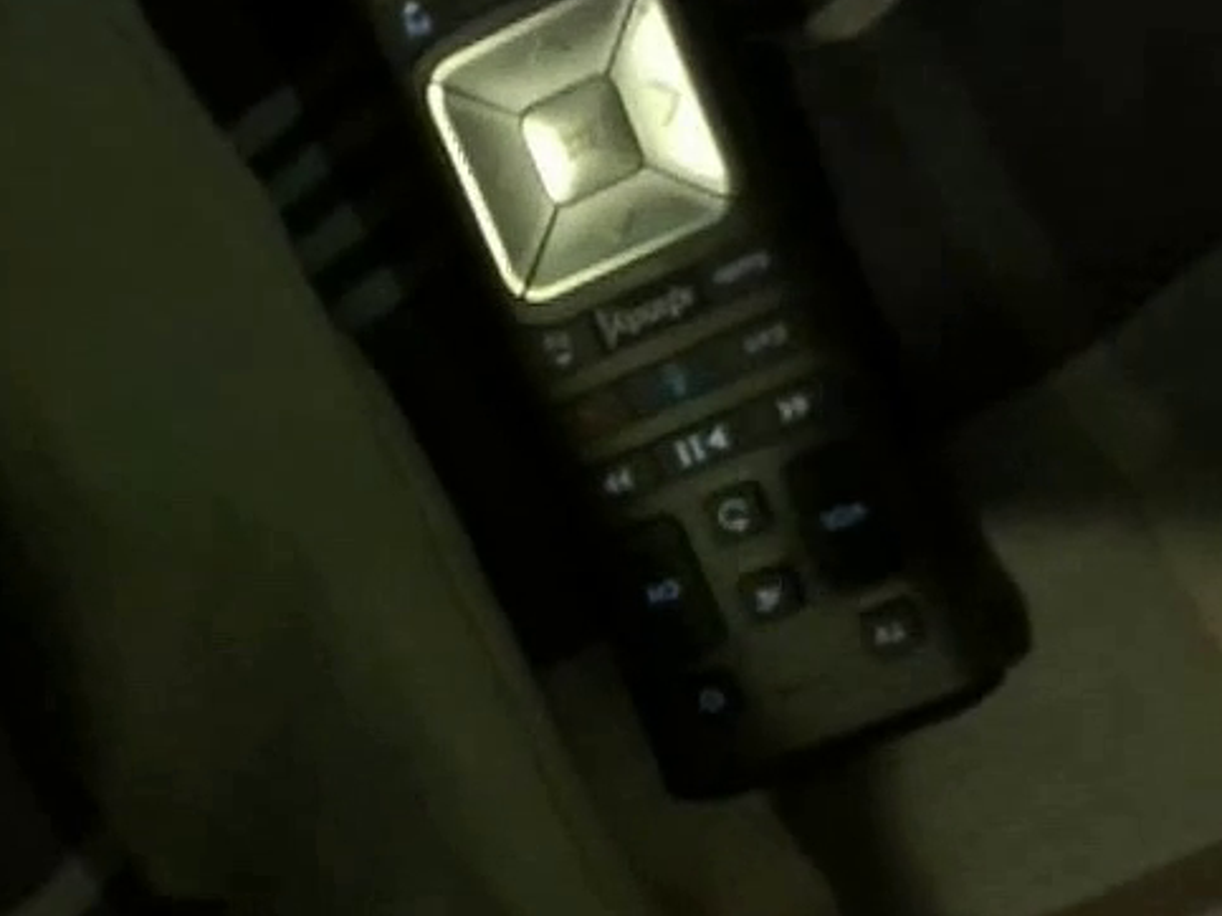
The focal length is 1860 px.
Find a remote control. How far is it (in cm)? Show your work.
Pixel: (795, 583)
Edges: (498, 302), (810, 176)
Size in pixels = √((810 − 498)² + (302 − 176)²) = 336 px
Physical size ≈ 4.6 cm
Distance = focal length × physical size / size in pixels = 1860 × 4.6 / 336 = 25.5 cm
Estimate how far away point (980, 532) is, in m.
0.276
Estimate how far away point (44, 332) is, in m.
0.247
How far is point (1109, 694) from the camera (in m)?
0.282
